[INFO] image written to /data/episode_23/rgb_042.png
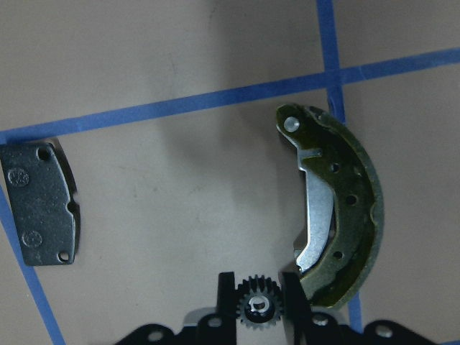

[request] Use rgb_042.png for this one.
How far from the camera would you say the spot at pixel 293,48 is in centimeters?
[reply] 21.2 cm
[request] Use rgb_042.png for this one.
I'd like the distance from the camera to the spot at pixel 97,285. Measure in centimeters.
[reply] 25.9 cm
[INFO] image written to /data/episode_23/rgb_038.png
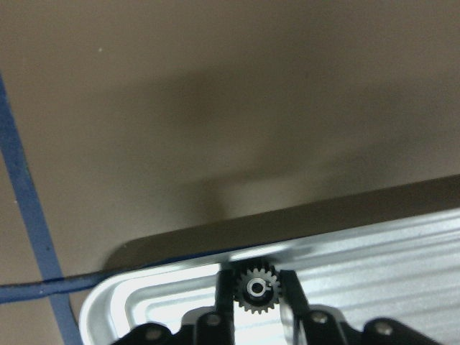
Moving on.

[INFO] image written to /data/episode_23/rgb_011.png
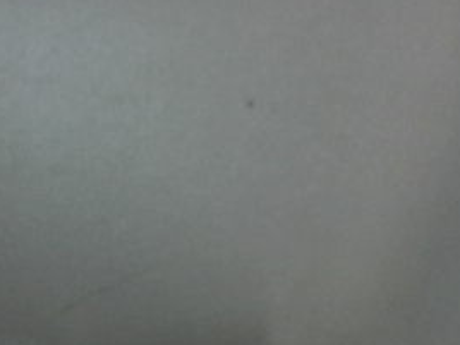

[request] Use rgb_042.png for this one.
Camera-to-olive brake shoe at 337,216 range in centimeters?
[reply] 22.9 cm
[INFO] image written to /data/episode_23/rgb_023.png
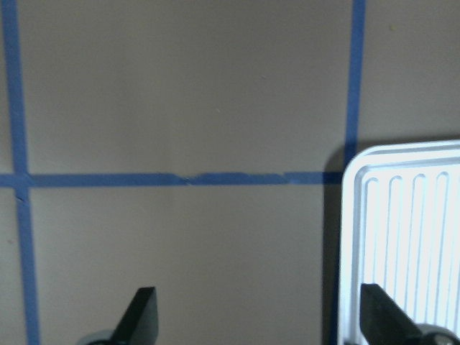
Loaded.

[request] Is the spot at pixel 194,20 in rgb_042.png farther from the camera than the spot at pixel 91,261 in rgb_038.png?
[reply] Yes
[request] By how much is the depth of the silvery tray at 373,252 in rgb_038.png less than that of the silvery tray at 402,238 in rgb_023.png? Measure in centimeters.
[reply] 12.1 cm
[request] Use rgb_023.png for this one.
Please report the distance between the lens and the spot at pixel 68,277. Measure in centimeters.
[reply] 25.5 cm
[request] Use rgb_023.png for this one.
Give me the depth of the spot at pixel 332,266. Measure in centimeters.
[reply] 28.1 cm
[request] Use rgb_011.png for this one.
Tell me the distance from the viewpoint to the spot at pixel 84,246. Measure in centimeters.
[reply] 14.4 cm
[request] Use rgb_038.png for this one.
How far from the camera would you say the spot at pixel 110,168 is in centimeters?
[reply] 15.0 cm
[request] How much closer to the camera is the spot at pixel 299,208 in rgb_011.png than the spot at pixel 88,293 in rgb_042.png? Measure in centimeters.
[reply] 11.9 cm
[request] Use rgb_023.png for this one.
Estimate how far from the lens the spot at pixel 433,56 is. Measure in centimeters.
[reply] 26.0 cm
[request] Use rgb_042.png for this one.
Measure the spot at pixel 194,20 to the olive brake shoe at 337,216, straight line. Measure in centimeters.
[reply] 15.9 cm
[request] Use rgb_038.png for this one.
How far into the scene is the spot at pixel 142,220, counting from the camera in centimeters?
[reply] 15.5 cm
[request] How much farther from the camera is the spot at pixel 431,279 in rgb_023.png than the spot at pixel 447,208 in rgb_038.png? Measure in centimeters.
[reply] 13.5 cm
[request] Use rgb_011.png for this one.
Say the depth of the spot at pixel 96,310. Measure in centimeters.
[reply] 14.7 cm
